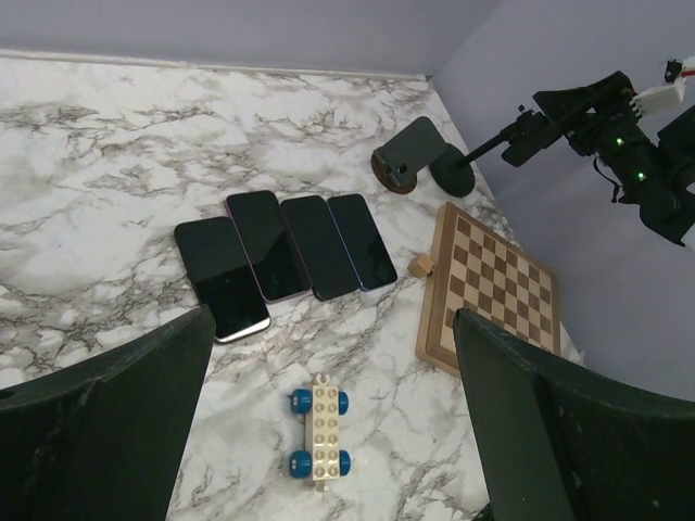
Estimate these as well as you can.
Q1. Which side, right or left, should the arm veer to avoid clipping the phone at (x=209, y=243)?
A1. Right.

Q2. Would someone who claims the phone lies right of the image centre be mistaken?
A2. Yes.

